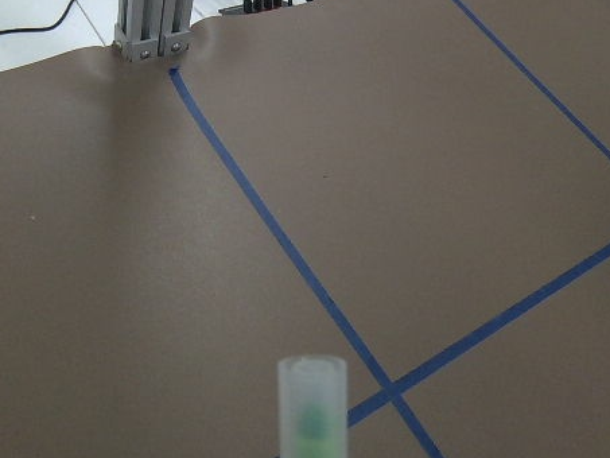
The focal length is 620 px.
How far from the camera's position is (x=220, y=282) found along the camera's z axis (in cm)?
48.5

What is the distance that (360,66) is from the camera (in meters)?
0.667

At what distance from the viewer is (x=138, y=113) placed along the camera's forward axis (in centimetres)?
55.0

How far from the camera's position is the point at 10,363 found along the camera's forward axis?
410 mm

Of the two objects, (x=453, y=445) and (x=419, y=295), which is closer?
(x=453, y=445)

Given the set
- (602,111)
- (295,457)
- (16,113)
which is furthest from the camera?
(602,111)

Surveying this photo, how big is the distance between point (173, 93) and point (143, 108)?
0.035 meters

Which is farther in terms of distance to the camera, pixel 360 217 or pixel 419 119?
pixel 419 119

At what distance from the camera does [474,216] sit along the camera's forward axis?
59.6 cm

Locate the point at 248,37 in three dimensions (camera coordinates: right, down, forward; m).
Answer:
(-0.059, -0.201, 0.645)

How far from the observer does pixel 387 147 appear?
0.614m

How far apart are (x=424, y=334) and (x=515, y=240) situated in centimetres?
14.8

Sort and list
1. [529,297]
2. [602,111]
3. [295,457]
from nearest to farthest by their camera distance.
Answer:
[295,457] → [529,297] → [602,111]

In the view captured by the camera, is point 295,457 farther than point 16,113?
No

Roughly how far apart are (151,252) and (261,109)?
0.627 ft

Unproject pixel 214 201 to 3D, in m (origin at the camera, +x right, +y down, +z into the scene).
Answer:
(-0.076, -0.023, 0.524)

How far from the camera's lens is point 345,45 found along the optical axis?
0.681 meters

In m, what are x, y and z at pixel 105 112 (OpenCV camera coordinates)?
(-0.176, -0.103, 0.541)

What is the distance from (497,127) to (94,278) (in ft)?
1.459

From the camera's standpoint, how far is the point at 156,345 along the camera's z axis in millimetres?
444

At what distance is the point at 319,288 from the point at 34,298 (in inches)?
8.50

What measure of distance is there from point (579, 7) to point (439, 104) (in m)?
0.337

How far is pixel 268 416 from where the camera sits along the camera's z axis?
44.0 cm
